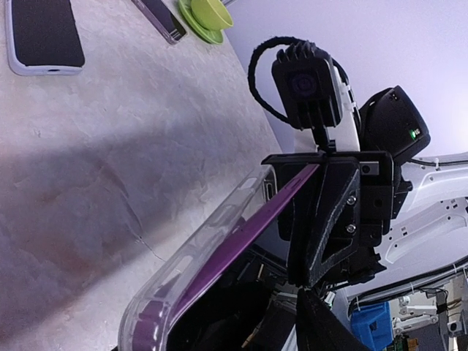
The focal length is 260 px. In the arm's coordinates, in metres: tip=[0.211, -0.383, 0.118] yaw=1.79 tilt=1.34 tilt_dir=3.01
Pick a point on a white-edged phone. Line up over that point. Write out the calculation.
White-edged phone: pixel (42, 39)
Where the gripper would land: (103, 313)
Offset right in the picture: about -0.142 m
Offset up in the picture: about 0.165 m
Picture right, in the arm's axes = (cos(yaw), sin(yaw)) = (cos(1.79), sin(1.79)) = (-0.217, 0.976)
Picture up, in the arm's axes = (-sin(yaw), cos(yaw)) = (-0.976, -0.217)
Move = offset right * picture right + offset up * picture up = -0.142 * (-0.217, 0.976) + 0.165 * (-0.976, -0.217) = (-0.130, -0.174) m
Goal = tip + move = (0.211, -0.383) + (-0.130, -0.174) = (0.081, -0.557) m
Distance to move = sqrt((-0.130)^2 + (-0.174)^2) = 0.217 m
Lined up before moving (within 0.02 m)? 0.217 >= 0.02, so no
